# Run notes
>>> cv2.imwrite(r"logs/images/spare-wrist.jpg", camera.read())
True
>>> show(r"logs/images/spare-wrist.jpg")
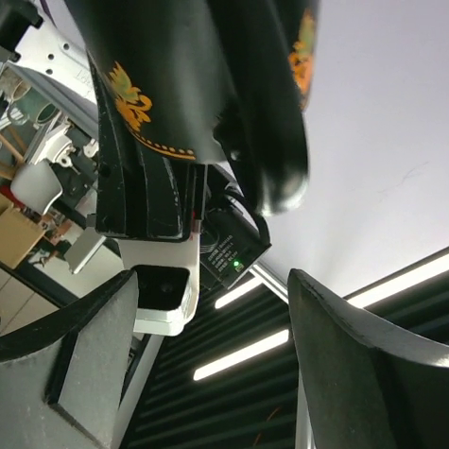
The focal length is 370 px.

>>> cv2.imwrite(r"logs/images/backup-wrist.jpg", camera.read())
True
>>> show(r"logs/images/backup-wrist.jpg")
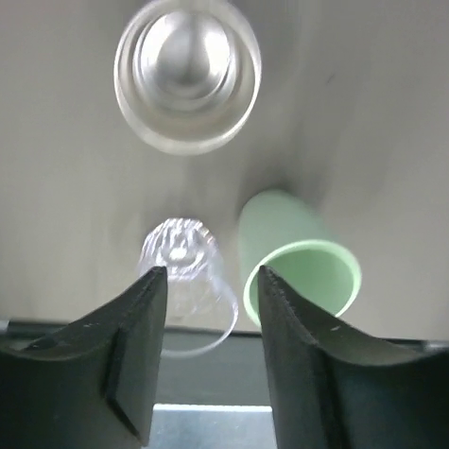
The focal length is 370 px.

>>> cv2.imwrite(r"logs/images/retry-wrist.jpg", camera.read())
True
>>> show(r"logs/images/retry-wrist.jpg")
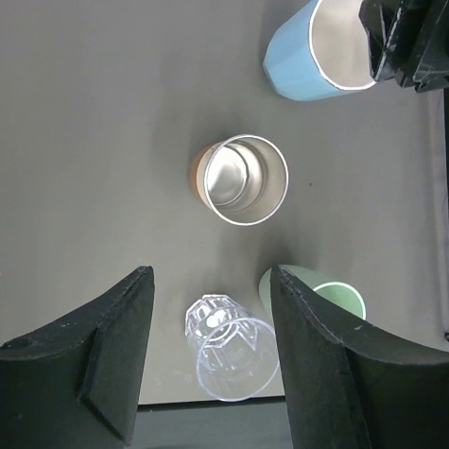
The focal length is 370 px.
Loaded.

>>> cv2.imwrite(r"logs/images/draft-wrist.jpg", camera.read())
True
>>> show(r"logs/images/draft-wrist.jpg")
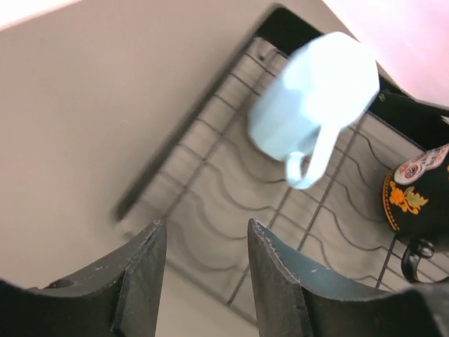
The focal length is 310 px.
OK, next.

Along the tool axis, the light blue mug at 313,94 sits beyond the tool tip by 12.6 cm.
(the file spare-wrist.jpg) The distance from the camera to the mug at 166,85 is 13.5 cm.
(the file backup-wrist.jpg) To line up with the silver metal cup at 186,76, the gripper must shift left.
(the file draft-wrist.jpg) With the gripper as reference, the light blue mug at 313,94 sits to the right.
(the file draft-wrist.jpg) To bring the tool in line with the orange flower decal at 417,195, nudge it right.
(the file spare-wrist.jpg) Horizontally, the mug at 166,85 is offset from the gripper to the left.
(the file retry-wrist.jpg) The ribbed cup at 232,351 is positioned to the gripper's right.
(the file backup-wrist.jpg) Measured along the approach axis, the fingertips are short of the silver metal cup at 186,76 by 17.8 cm.
